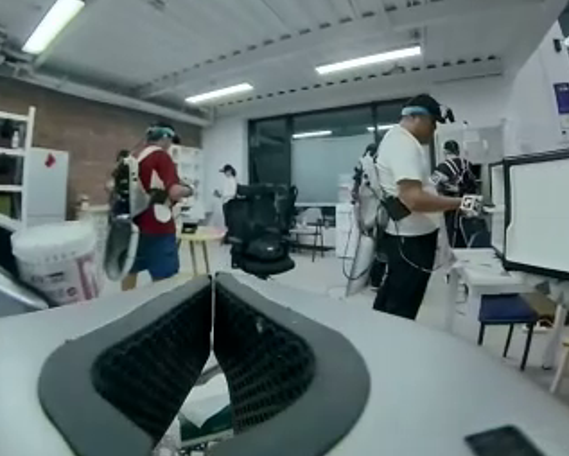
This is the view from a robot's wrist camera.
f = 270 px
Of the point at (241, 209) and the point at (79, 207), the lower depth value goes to the point at (241, 209).
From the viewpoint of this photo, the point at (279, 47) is 277 centimetres away.
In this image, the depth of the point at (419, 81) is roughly 385 centimetres.
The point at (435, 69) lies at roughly 369 centimetres from the camera.
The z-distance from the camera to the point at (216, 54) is 302 centimetres.
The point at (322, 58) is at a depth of 332 centimetres.
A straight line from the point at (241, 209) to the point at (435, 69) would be 368 centimetres long.
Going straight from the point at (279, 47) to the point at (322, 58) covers 83 centimetres.
